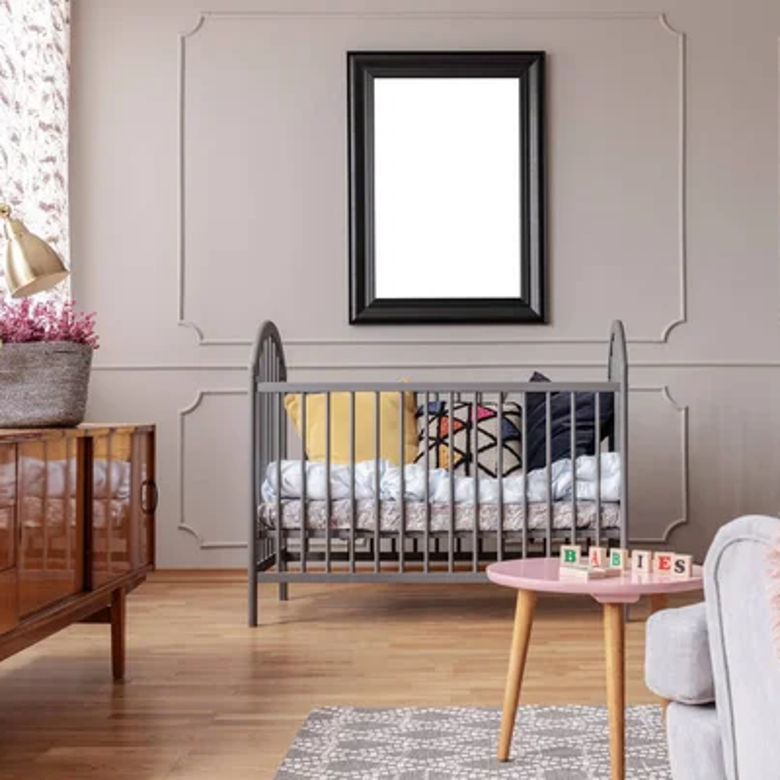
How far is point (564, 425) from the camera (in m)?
3.78
